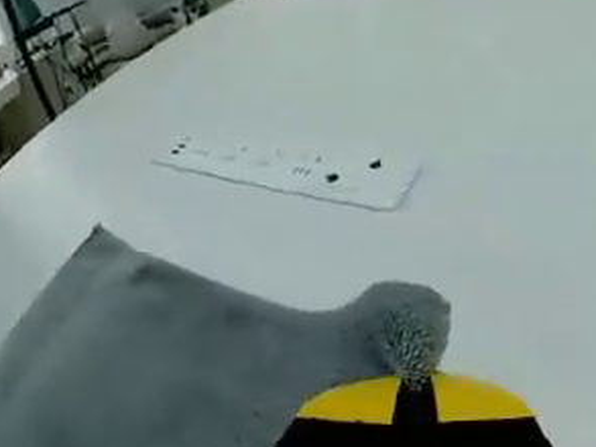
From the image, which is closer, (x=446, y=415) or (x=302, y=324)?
(x=446, y=415)

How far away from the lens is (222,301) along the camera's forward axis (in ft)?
0.876

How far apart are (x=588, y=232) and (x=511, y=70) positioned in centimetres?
22.4

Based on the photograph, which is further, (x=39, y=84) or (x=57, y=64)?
(x=57, y=64)

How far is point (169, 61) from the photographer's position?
73.6 cm

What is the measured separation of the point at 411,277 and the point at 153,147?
1.154 ft

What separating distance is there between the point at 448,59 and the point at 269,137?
0.206 m

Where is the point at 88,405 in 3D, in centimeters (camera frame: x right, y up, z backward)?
(-13.6, -11.2, -22.9)

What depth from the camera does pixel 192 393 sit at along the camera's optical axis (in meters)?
0.217

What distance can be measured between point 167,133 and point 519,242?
403 mm

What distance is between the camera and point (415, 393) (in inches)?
4.23

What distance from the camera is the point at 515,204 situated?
24.4cm

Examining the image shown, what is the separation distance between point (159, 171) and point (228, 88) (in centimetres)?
16.5

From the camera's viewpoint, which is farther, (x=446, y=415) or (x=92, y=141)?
(x=92, y=141)

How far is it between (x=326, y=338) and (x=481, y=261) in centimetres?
9.6

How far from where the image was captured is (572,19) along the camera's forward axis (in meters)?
0.417

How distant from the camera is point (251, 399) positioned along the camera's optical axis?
20.3cm

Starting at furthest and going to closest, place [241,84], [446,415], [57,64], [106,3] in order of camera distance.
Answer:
[106,3] → [57,64] → [241,84] → [446,415]

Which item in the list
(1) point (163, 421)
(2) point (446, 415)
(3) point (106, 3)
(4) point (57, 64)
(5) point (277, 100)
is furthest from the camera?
(3) point (106, 3)

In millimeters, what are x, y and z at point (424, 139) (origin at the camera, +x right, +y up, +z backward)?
(98, 66, -324)

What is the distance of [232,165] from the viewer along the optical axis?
1.260 ft

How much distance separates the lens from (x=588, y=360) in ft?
0.525

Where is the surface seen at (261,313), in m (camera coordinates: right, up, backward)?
(-0.023, -0.053, -0.250)
